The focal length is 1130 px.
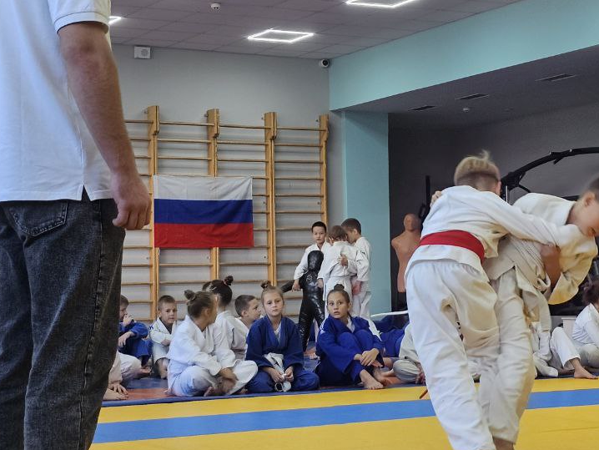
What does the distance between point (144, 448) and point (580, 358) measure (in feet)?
15.3

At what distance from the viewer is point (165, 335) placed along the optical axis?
916 cm

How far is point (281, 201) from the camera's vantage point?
15068mm

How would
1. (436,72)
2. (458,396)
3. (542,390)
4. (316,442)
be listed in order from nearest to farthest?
(458,396) < (316,442) < (542,390) < (436,72)

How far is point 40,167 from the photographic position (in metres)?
2.08

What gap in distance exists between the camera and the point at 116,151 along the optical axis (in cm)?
203

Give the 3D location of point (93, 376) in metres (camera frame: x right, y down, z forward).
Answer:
(-0.37, 0.27, 2.09)

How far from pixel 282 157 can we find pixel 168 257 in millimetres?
2127

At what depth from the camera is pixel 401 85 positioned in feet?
46.6

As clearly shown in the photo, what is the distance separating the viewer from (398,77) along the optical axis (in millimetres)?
14256

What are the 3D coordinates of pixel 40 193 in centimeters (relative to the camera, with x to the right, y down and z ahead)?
(-47, -6, 206)

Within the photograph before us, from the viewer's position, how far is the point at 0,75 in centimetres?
213

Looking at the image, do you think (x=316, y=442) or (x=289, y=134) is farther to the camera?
(x=289, y=134)

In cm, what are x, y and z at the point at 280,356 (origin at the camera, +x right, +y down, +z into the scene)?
(-13, 89, 775)

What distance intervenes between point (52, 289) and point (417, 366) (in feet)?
19.8

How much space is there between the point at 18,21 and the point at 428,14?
11.1 meters

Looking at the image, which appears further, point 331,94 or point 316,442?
point 331,94

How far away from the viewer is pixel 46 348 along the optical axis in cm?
203

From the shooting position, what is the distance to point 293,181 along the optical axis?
15.2 meters

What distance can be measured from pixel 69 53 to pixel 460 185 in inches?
82.6

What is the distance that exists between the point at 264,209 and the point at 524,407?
11.4 meters

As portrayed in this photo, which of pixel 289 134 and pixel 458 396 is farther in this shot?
pixel 289 134

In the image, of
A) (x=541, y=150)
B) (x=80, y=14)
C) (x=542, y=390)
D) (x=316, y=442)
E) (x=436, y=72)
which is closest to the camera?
(x=80, y=14)
